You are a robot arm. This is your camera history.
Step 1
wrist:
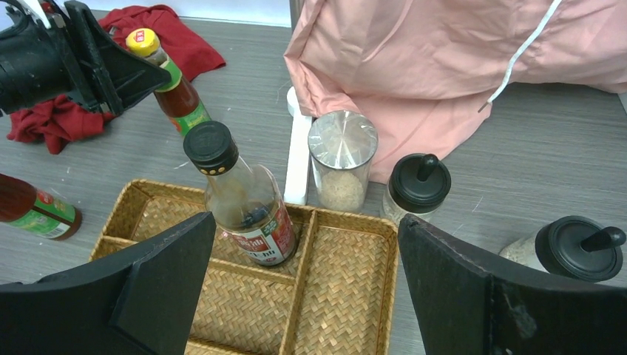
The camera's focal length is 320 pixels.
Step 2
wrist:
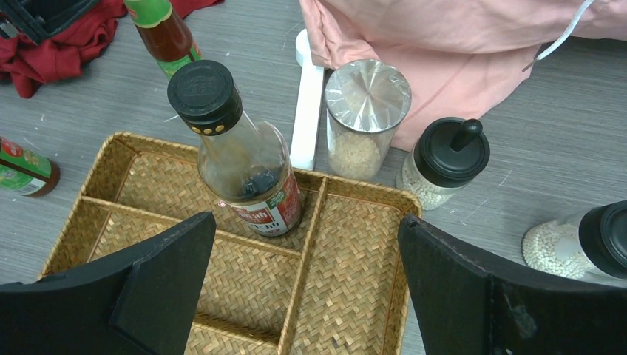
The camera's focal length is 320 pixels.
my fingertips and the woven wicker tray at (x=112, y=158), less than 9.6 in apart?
no
